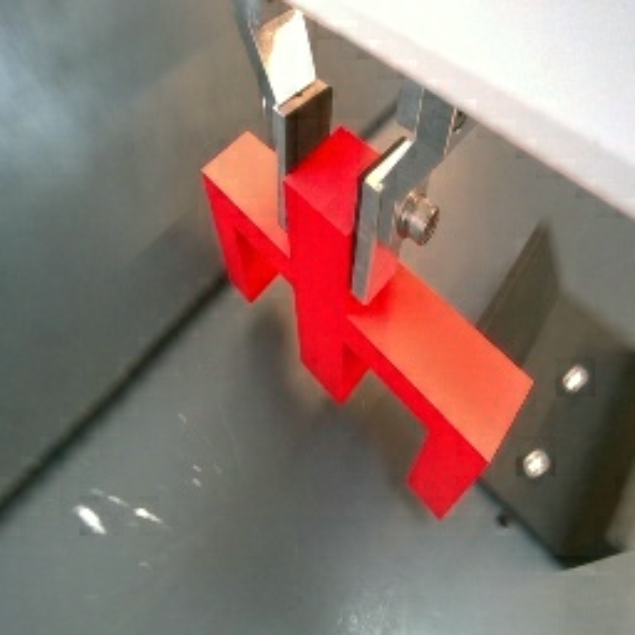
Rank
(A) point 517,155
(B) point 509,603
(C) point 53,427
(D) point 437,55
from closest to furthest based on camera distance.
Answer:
1. (D) point 437,55
2. (B) point 509,603
3. (C) point 53,427
4. (A) point 517,155

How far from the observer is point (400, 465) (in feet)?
0.719

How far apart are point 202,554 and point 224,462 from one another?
3.7 cm

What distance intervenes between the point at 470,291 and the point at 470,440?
0.479ft

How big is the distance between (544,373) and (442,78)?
0.682 feet

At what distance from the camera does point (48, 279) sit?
0.216 m

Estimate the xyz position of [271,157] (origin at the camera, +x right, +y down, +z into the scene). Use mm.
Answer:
(-20, -65, 206)

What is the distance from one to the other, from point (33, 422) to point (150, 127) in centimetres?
14.7

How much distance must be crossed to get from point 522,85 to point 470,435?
0.101m

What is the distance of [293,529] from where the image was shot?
0.677 feet

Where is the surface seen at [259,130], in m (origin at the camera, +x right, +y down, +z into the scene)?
(-0.036, -0.102, 0.278)

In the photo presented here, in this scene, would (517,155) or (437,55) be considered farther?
(517,155)

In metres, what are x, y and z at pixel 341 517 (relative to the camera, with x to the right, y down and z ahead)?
(0.017, 0.080, 0.209)

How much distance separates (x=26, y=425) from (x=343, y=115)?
0.891ft

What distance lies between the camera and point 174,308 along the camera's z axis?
25.3 centimetres

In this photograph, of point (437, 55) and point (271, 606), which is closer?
point (437, 55)

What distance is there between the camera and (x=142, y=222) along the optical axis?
24.1 cm

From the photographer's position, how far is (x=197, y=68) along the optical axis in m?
0.254

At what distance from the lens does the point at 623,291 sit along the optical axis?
264 millimetres

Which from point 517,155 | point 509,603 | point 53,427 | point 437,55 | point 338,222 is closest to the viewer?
point 437,55

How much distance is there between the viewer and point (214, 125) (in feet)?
0.855

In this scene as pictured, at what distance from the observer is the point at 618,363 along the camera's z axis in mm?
234

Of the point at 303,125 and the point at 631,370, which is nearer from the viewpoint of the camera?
the point at 303,125
